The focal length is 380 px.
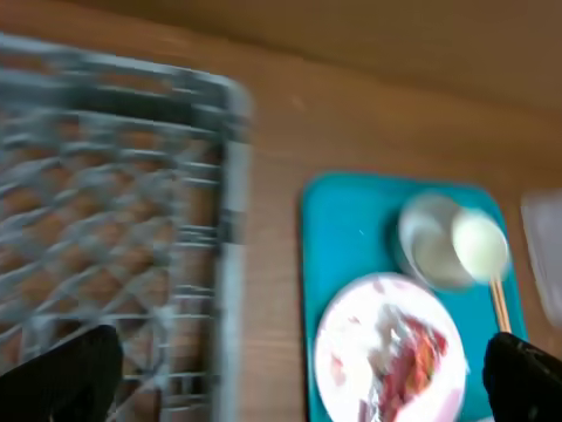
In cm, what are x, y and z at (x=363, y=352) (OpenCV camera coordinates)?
(9.3, 15.8, 41.9)

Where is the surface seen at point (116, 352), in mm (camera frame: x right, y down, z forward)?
(-41, 35, 97)

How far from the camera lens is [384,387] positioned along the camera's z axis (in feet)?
1.35

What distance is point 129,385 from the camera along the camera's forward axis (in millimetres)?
347

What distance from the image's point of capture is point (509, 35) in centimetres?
47.7

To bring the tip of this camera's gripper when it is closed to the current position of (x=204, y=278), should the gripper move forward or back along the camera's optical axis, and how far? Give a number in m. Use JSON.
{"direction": "forward", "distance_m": 0.305}

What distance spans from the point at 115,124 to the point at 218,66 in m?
0.16

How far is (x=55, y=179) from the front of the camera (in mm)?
387

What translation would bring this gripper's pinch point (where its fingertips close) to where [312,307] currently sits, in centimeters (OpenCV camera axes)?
(3.0, 7.3, 32.7)

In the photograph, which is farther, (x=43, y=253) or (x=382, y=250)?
(x=382, y=250)

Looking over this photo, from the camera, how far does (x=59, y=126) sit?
40.2cm

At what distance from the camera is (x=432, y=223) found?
1.496 feet

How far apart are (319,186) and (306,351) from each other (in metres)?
0.19

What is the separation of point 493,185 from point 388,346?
1.049 ft

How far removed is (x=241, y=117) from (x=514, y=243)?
0.45m

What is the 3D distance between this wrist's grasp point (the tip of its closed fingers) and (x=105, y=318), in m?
0.32

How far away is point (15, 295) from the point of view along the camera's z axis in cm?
34.4

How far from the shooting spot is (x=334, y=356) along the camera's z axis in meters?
0.40

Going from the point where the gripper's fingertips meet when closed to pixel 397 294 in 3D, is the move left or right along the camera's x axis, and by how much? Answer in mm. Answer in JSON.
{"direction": "right", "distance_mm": 134}

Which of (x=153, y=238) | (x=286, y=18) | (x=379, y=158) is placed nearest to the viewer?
(x=153, y=238)

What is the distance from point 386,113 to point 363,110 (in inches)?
1.58

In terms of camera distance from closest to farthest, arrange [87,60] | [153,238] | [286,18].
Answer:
[87,60] < [153,238] < [286,18]

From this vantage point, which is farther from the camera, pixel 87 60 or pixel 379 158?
pixel 379 158

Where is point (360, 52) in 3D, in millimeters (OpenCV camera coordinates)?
(110, -220, 521)

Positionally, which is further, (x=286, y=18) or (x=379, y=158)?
(x=379, y=158)

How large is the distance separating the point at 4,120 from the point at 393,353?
474 mm

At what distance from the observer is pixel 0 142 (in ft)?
1.24
